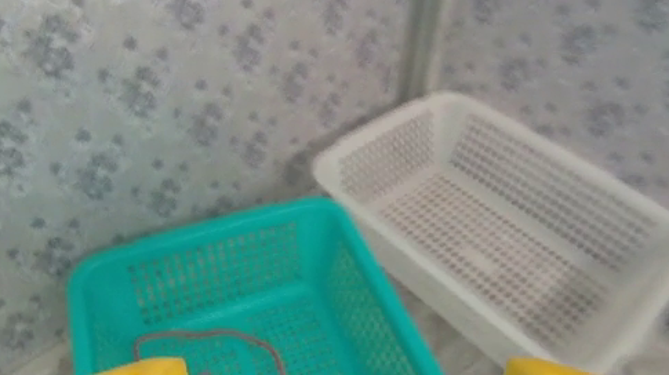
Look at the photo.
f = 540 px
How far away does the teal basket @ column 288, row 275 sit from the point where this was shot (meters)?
0.583 meters
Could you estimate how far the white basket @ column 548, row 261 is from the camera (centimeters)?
64.4 centimeters
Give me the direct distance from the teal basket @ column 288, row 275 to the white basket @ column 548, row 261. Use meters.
0.310 meters
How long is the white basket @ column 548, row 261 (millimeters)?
357 millimeters
